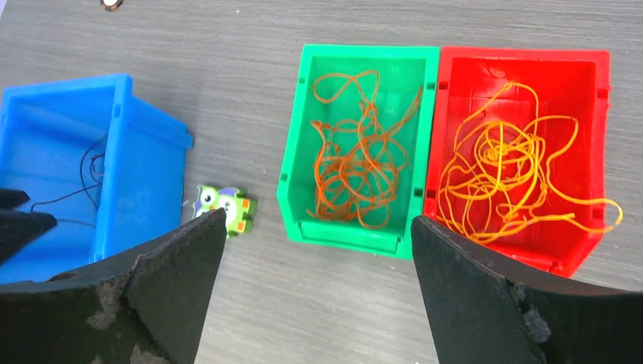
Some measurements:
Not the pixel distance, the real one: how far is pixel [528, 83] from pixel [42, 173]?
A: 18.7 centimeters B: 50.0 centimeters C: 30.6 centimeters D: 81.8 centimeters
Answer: B
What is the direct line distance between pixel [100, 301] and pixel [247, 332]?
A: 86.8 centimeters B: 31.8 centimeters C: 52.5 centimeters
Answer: B
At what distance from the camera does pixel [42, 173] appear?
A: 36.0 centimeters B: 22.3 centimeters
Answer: A
